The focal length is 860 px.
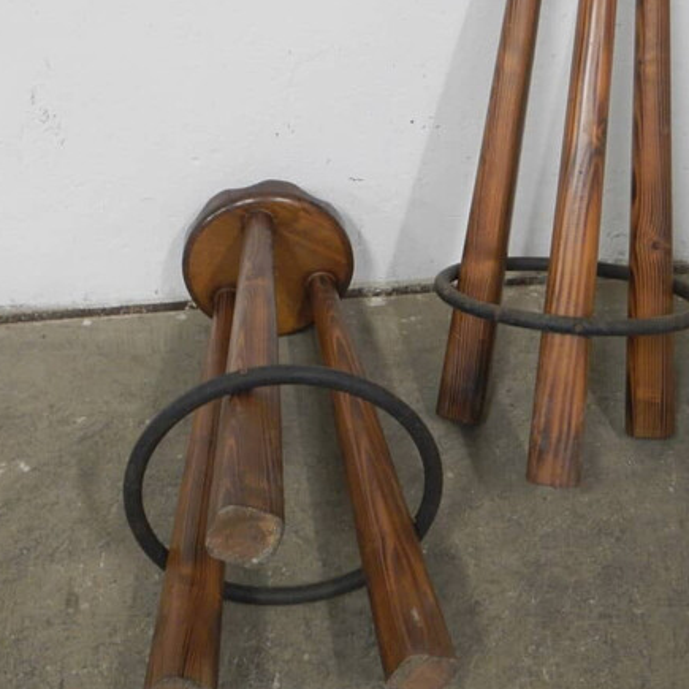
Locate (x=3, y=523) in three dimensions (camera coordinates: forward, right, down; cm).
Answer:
(138, -54, 28)

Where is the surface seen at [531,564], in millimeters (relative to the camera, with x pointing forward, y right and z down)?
(1308, 276, 323)

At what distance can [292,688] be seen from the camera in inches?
45.3

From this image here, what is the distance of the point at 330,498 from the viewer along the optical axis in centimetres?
142

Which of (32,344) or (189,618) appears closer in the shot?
(189,618)

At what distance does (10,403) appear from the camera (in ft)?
5.30

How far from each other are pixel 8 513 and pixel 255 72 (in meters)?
0.88

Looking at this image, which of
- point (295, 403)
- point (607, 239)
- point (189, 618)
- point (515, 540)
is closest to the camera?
point (189, 618)

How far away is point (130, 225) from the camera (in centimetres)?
175

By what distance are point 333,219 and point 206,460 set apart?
571mm

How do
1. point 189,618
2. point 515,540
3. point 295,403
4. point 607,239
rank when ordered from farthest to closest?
point 607,239
point 295,403
point 515,540
point 189,618

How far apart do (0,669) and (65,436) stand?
1.49 feet

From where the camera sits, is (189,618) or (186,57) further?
(186,57)

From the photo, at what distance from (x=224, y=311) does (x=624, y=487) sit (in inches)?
29.6

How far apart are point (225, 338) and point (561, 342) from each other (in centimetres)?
55

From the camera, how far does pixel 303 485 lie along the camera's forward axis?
4.73ft

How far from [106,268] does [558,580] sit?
109 centimetres

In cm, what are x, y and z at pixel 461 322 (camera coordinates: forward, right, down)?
(152, 21, -4)

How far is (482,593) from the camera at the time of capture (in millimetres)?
1272

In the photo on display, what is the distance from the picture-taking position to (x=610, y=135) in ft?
5.52

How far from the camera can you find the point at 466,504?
1.40 metres

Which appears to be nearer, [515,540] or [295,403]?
[515,540]

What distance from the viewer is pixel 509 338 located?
1.75 m
